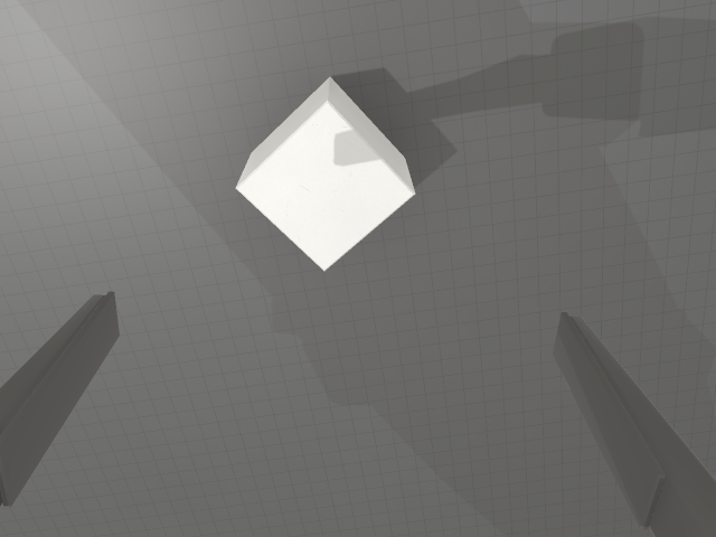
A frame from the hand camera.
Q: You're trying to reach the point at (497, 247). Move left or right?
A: right
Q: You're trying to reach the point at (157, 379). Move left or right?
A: left
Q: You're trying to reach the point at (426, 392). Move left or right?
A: right
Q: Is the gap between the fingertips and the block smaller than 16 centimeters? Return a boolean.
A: true
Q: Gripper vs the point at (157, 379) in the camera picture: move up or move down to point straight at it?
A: down
